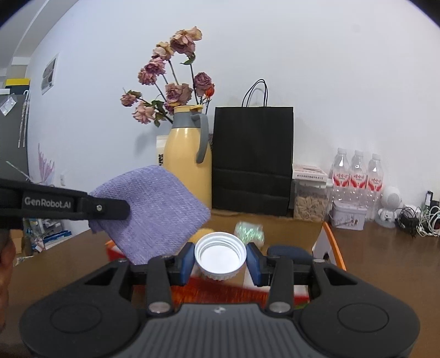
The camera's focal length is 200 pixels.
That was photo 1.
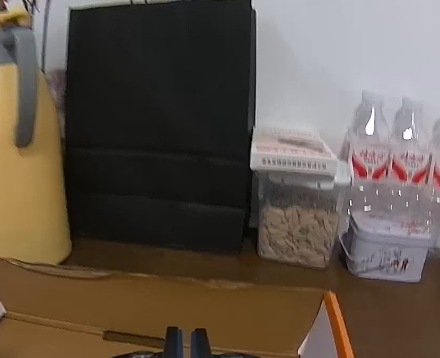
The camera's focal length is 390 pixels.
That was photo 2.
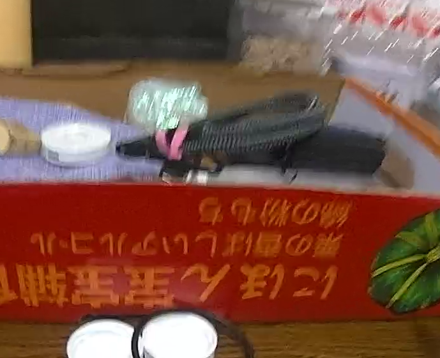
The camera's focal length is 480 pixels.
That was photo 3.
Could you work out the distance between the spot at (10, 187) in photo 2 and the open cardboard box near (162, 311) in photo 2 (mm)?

224

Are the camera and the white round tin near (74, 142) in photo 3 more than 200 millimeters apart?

yes

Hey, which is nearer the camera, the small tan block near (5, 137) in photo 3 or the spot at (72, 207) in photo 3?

spot at (72, 207) in photo 3

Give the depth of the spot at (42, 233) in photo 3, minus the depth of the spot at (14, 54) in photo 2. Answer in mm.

-209

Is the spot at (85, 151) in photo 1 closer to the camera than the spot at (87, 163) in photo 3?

no

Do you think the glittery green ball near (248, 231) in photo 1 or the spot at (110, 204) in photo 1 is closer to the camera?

spot at (110, 204) in photo 1

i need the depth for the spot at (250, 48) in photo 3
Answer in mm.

566

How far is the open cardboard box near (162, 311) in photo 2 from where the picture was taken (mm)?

318

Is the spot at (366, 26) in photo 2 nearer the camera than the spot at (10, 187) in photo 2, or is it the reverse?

spot at (10, 187) in photo 2

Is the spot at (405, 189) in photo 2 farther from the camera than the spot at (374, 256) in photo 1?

yes

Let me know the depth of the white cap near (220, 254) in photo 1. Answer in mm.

139

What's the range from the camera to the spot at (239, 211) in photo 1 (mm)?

649

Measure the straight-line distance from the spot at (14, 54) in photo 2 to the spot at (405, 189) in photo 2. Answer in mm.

524

